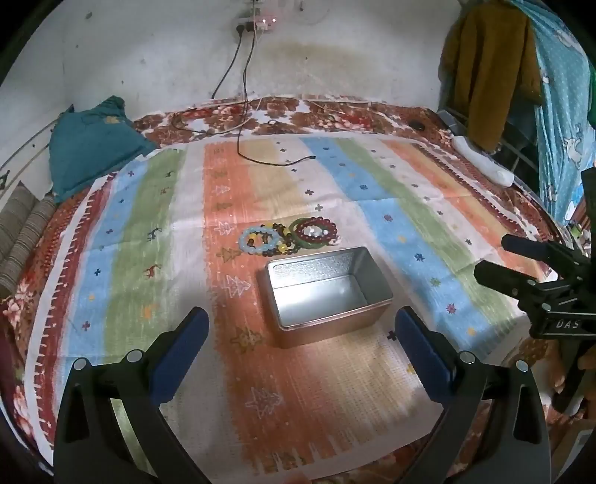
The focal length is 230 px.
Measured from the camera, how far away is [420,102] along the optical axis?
1.074 meters

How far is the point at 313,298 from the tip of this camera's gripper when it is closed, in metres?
0.195

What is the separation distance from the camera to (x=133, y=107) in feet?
2.308

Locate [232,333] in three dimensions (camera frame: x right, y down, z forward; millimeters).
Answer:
(-88, 111, 266)

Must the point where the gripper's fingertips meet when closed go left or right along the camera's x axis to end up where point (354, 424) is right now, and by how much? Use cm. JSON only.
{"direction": "right", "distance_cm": 5.9}

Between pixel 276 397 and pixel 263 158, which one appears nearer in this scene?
pixel 276 397

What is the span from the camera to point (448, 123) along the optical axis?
1012 millimetres

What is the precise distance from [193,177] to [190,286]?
0.324 meters

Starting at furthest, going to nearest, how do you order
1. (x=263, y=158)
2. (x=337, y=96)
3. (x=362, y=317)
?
(x=337, y=96)
(x=263, y=158)
(x=362, y=317)

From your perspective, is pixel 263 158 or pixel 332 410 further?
pixel 263 158

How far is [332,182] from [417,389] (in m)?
0.469

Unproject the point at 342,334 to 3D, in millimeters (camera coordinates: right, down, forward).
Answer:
(54, 117, 286)

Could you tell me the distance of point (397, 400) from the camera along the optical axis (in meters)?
0.214

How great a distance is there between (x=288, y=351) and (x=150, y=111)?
3.736 feet

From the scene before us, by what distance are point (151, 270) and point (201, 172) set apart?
0.308 meters

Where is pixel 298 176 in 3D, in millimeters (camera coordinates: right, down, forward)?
(-8, -171, 549)

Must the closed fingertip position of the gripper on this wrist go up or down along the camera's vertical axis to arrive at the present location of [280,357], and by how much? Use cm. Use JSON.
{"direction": "down", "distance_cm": 10.2}

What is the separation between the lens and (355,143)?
2.492 feet

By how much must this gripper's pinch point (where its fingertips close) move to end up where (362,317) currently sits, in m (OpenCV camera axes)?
(0.074, 0.053, 0.132)

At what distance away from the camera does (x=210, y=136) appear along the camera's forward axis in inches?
27.54

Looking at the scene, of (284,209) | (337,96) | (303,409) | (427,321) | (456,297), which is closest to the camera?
(303,409)

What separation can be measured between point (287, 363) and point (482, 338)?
322 mm

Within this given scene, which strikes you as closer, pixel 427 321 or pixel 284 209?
pixel 427 321

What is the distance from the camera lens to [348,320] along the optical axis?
0.253 meters

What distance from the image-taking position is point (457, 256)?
41.1cm

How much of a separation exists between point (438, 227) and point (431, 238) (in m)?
0.059

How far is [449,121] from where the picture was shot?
1010 mm
